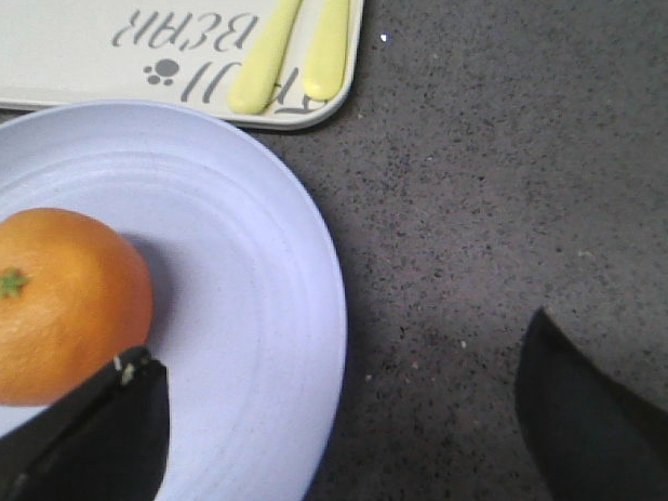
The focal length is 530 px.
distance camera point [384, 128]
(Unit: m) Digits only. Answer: 0.273
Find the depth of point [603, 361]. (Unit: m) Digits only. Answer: 0.221
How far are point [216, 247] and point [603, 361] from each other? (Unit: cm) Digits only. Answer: 17.2
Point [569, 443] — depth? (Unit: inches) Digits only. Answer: 3.7
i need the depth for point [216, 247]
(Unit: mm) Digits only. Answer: 245
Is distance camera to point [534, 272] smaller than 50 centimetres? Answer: Yes.
